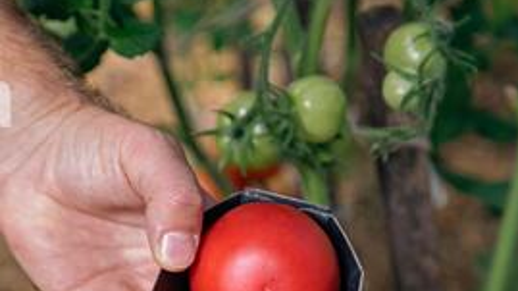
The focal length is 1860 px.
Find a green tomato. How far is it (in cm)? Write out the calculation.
Location: (245, 137)
Opposite edges: (232, 101), (259, 170)
Size in the image = √((259 − 232)² + (170 − 101)²) = 74 px
True size ≈ 4.0 cm
Depth = focal length × true size / size in the image = 1860 × 4.0 / 74 = 100.5 cm
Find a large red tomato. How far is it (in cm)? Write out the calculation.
Location: (266, 264)
Opposite edges: (197, 255), (337, 276)
Size in the image = √((337 − 197)² + (276 − 255)²) = 142 px
True size ≈ 6.9 cm
Depth = focal length × true size / size in the image = 1860 × 6.9 / 142 = 90.4 cm
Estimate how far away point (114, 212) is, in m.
1.024
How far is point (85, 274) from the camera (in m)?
1.048
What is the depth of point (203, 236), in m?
0.935
